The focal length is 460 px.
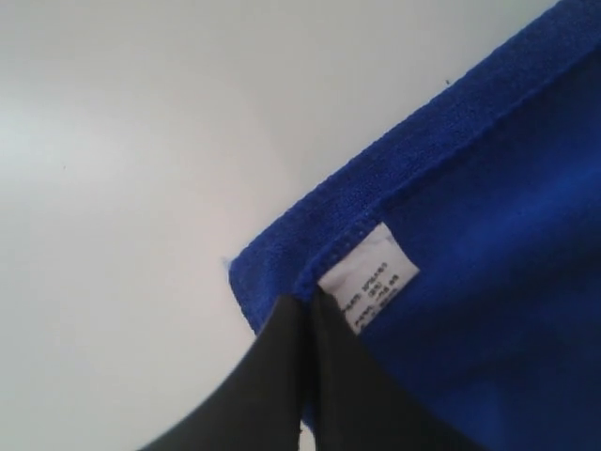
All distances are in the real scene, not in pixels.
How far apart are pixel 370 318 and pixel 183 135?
0.330 ft

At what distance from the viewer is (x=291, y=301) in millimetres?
109

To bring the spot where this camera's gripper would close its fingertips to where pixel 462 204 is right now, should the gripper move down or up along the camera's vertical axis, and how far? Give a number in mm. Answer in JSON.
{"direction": "up", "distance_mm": 32}

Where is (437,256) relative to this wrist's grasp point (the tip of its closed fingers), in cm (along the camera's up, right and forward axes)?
(1.6, 4.0, 2.0)

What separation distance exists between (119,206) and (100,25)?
75 millimetres

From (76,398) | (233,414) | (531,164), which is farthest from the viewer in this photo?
(76,398)

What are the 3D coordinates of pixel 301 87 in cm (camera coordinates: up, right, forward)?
(4.3, 0.1, 17.2)

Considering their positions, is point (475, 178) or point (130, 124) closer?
point (475, 178)

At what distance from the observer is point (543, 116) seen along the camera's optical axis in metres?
0.14

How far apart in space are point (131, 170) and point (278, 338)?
0.395 feet

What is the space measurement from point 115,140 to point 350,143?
0.313 feet

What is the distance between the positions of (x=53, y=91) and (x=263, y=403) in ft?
0.58

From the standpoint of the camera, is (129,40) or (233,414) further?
(129,40)

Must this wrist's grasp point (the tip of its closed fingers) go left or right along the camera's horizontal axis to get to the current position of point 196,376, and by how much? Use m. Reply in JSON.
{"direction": "left", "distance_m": 0.040}

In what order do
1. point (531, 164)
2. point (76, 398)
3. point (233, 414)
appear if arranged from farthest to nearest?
point (76, 398) > point (531, 164) > point (233, 414)

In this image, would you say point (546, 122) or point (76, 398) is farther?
point (76, 398)

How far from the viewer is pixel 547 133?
142mm

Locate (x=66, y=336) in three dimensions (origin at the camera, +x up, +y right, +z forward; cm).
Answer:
(-5.3, -9.4, 18.9)

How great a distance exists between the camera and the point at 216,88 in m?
0.18

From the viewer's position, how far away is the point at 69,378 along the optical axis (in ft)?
0.61

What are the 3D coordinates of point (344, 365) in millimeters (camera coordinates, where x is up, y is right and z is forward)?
(-28, 8, 82)

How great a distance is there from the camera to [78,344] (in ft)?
0.61

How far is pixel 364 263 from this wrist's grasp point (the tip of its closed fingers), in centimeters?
2.8

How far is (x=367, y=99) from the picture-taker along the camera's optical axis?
0.17 meters

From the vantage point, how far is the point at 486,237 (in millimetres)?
138

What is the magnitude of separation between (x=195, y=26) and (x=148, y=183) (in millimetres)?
64

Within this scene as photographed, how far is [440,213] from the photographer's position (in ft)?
0.47
